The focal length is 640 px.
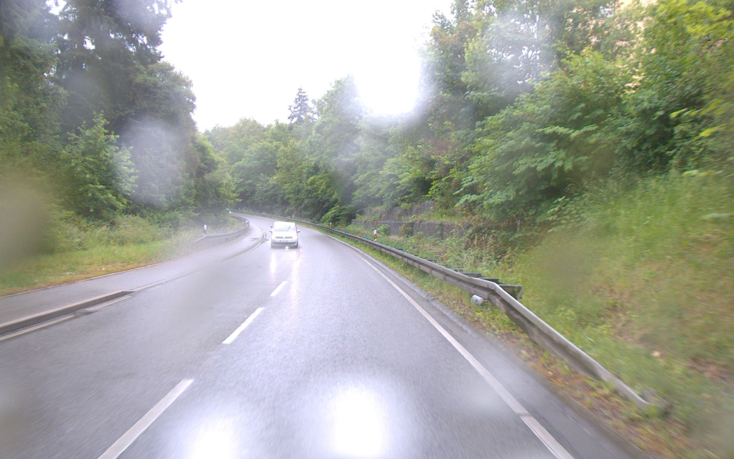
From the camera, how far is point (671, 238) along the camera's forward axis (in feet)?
31.9

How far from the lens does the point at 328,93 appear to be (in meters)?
69.4

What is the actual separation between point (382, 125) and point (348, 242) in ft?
29.8

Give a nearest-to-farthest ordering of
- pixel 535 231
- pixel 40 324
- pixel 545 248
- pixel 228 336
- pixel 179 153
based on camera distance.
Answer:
1. pixel 228 336
2. pixel 40 324
3. pixel 545 248
4. pixel 535 231
5. pixel 179 153

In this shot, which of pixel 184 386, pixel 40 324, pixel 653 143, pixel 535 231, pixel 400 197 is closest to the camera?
pixel 184 386

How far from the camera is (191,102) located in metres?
57.3

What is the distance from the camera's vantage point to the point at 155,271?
20557 millimetres

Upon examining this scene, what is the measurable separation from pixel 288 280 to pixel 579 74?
9.87 meters

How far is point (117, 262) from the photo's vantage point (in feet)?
70.1

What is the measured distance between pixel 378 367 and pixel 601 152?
1038 cm

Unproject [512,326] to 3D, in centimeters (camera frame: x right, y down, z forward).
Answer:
(207, 131, 905)

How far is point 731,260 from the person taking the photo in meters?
8.02

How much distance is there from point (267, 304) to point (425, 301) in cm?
341

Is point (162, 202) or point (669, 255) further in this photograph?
point (162, 202)

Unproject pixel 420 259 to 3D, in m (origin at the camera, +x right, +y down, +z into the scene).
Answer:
(1.50, 0.80, 17.70)

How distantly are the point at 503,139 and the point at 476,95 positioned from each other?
3.79 metres

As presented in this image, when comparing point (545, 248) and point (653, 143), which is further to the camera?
point (545, 248)

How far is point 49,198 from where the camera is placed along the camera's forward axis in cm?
2623

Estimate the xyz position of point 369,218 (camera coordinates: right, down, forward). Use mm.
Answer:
(199, -904, 52980)

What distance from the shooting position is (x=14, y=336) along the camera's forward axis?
30.0ft

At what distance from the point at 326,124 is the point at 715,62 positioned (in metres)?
60.2

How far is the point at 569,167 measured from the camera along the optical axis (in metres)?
14.8
